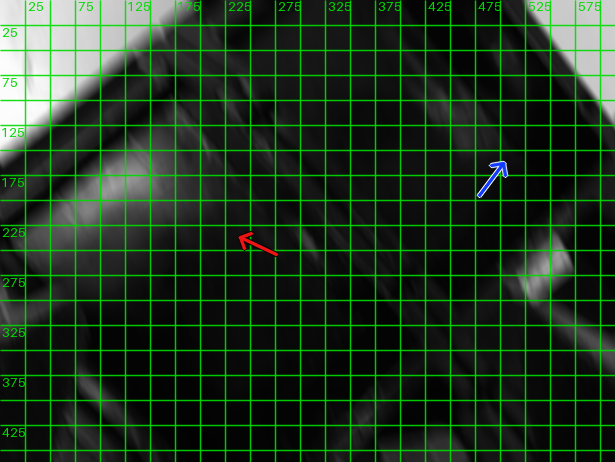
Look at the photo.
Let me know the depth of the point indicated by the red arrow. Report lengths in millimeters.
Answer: 389 millimetres.
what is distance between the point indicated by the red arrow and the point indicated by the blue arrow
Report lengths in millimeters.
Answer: 146 millimetres.
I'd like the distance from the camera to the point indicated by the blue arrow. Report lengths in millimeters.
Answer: 424 millimetres.
